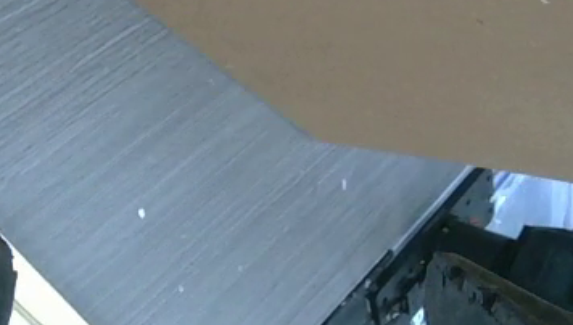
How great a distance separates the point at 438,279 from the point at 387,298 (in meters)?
0.461

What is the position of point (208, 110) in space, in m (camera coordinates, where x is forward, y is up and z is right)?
(0.388, 0.029, -0.044)

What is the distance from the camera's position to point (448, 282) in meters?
0.132

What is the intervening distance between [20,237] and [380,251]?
0.334 metres

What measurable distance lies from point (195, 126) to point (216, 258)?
0.289ft

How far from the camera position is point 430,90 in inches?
12.04

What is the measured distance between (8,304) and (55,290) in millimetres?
205

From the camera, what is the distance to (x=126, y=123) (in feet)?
1.133

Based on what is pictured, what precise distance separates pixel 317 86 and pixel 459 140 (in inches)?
2.95

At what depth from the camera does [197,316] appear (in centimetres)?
42.1

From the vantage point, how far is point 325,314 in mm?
536

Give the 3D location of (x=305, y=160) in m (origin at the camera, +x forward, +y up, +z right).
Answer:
(0.468, 0.001, 0.011)

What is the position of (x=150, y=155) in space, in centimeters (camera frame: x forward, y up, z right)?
(36.3, 0.4, -7.2)

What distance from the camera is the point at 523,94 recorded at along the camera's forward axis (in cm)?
27.4

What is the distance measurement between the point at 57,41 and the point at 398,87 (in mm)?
154

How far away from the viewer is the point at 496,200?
0.713 m

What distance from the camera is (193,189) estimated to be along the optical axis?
1.290 feet

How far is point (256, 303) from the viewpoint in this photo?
465mm
